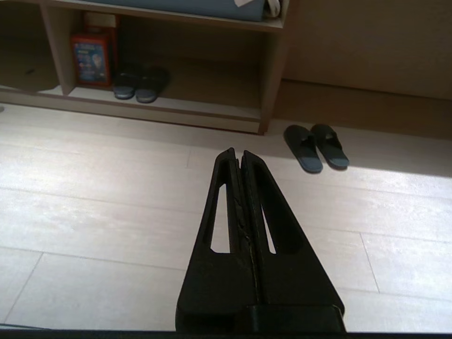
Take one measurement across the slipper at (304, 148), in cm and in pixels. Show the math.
Actual size: about 9.8 cm
Edge pixels: (294, 155), (314, 142)
Apparent size = sqrt((314 - 294)^2 + (155 - 142)^2) = 24 px
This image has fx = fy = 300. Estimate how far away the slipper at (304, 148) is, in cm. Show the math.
Distance from the camera = focal length * actual size / apparent size = 300 * 9.8 / 24 = 122.5 cm
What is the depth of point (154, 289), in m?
0.748
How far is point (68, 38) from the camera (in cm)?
115.4
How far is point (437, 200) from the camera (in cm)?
107.3
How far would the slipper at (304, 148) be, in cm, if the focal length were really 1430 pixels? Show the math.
Distance from the camera = focal length * actual size / apparent size = 1430 * 9.8 / 24 = 583.9 cm
